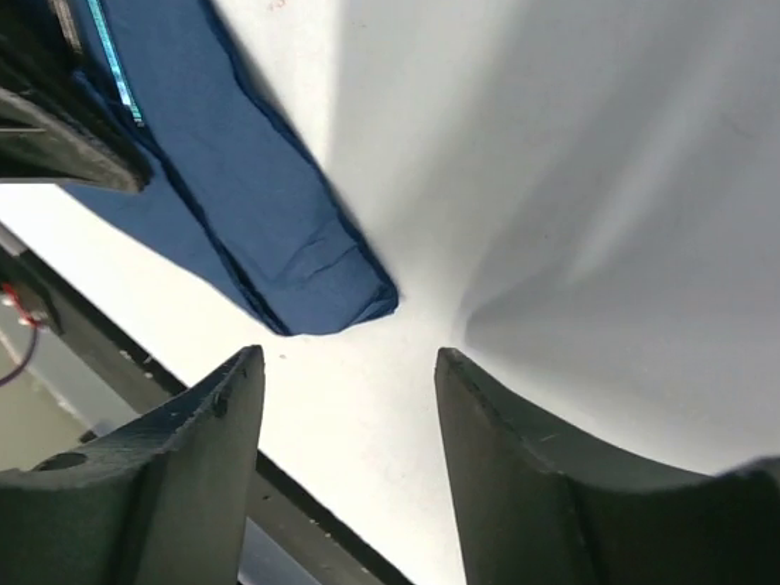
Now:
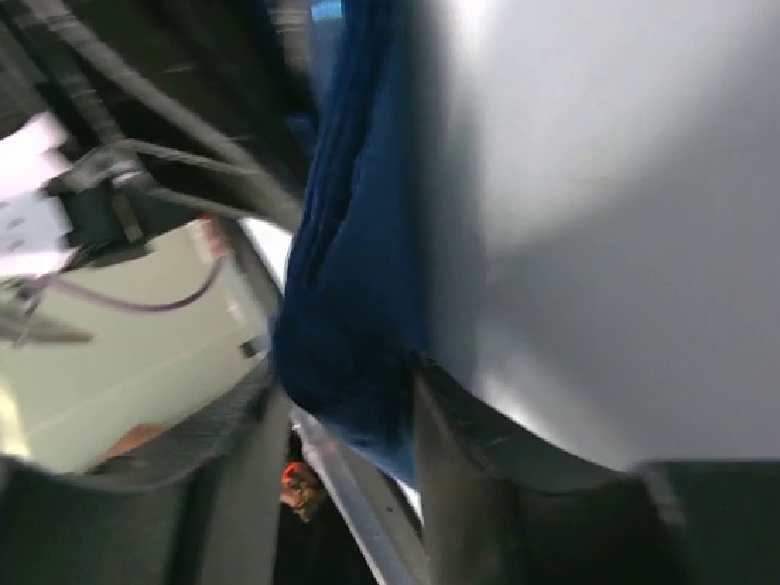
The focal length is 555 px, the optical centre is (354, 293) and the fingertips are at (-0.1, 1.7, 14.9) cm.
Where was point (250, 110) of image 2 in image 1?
[29, 71]
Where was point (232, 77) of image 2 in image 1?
[5, 43]
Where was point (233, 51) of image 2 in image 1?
[1, 23]
